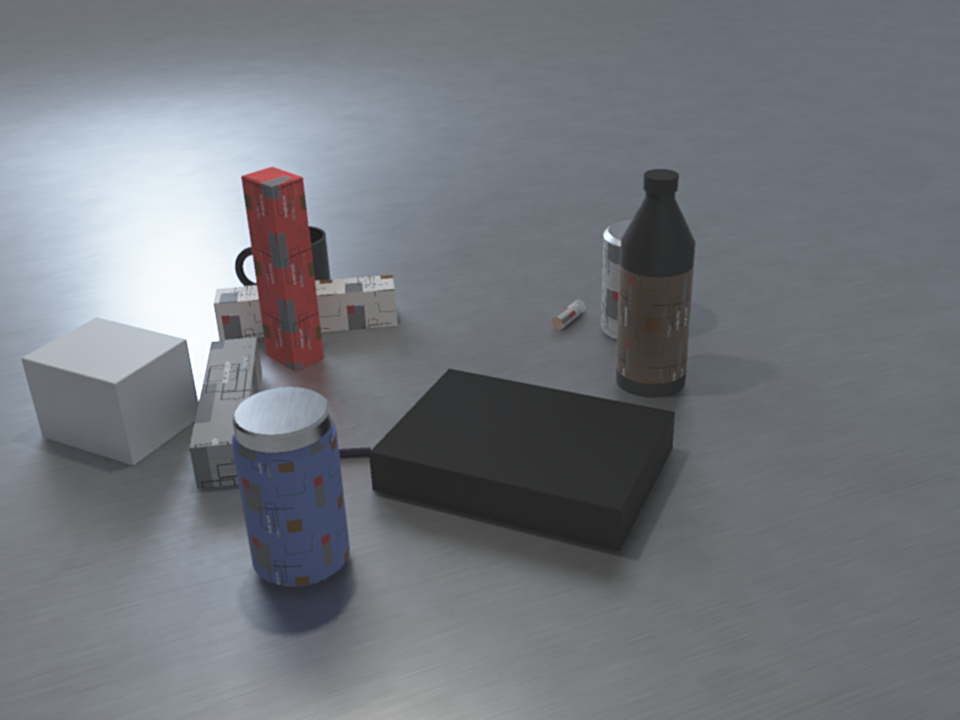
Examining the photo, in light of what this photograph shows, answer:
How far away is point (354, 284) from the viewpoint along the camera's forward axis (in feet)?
3.662

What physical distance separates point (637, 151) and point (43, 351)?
0.996 m

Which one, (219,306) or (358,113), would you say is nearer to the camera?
(219,306)

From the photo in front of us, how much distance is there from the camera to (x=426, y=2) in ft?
9.253

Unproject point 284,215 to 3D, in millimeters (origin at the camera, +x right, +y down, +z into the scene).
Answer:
(-180, -133, 972)

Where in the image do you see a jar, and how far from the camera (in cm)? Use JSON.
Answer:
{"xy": [291, 485], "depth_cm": 71.2}

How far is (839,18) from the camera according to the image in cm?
246.7

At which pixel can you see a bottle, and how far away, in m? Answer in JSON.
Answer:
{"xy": [655, 292], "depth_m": 0.927}

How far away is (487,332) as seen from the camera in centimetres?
110.5

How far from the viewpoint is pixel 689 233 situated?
92.4 cm

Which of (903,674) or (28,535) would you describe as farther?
(28,535)

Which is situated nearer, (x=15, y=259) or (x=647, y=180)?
(x=647, y=180)

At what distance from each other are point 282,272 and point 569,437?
1.073ft

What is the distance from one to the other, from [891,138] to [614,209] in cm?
53.9

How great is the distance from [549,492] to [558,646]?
126 mm

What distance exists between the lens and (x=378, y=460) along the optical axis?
84.3cm

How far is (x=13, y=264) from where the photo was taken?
1.309m

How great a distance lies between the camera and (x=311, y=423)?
2.322 feet

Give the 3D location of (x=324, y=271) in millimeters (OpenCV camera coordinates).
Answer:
(-170, -97, 1153)
